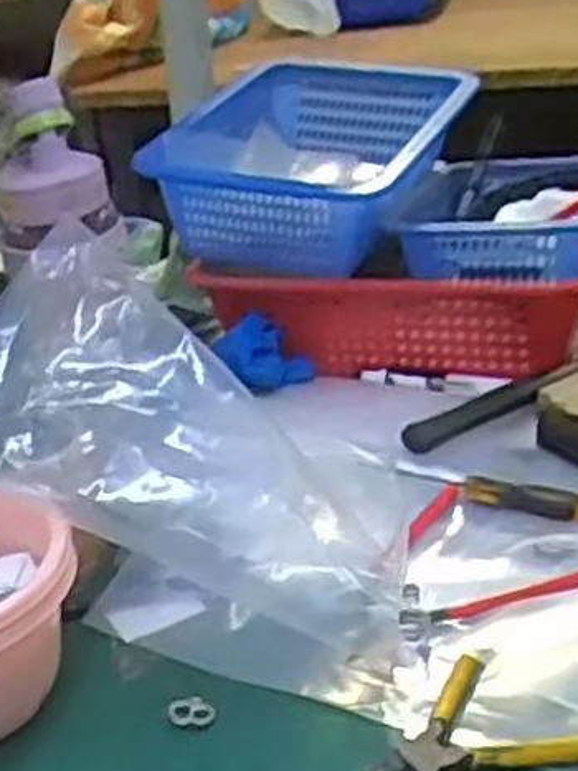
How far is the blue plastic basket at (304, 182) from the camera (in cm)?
91.7
